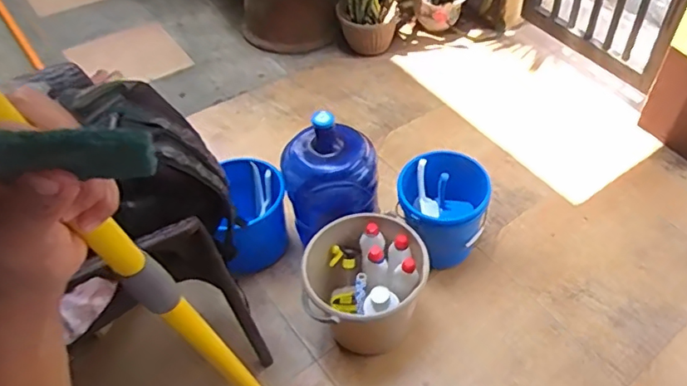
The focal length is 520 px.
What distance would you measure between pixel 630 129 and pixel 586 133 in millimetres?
198

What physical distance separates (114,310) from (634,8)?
200.2 cm

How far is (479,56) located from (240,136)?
111.3cm

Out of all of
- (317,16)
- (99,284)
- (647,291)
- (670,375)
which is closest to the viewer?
(99,284)

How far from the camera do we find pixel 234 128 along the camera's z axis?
209.9cm

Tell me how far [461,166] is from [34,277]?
4.297ft

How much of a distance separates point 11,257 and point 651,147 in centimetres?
213.4

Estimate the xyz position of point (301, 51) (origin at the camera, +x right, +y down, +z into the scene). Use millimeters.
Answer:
(-163, -624, 2405)

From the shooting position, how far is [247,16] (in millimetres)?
2409

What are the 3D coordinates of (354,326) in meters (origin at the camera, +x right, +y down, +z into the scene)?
(0.038, 0.376, 1.482)

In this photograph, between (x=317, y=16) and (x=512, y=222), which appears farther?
(x=317, y=16)

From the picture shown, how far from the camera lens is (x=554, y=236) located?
1630mm

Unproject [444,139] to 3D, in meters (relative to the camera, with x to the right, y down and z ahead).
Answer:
(0.397, -0.205, 1.989)

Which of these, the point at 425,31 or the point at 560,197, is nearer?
the point at 560,197

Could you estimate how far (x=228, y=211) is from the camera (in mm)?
1169

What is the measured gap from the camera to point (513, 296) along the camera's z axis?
1.449 m

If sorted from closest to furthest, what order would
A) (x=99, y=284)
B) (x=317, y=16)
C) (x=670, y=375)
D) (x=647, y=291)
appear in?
(x=99, y=284)
(x=670, y=375)
(x=647, y=291)
(x=317, y=16)

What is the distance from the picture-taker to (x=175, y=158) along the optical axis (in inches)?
39.89

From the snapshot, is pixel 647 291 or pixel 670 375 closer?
pixel 670 375

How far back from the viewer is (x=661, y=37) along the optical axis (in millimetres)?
1797

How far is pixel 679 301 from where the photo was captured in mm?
1407

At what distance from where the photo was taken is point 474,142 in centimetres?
197.0

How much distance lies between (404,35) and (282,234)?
129.1 centimetres
